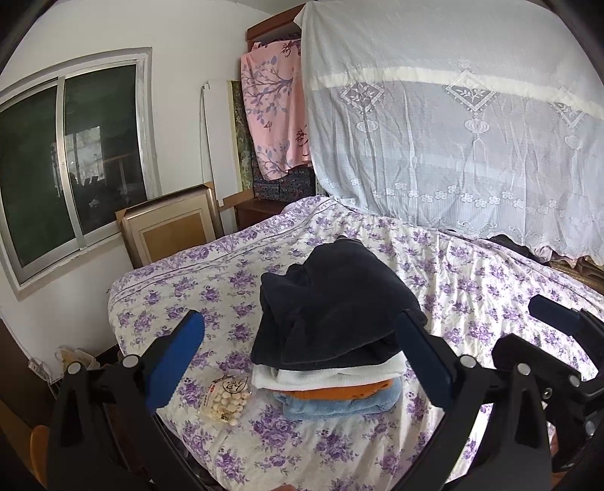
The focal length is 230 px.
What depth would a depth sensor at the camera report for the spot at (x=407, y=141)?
Approx. 76.4 centimetres
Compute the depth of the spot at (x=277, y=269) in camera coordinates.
Approx. 65.5 centimetres
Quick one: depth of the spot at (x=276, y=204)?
Approx. 153.4 centimetres
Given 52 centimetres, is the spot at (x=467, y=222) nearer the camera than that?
No
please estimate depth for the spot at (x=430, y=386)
Approx. 6.8 centimetres
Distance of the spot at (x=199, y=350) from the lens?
Approx. 39.2 centimetres
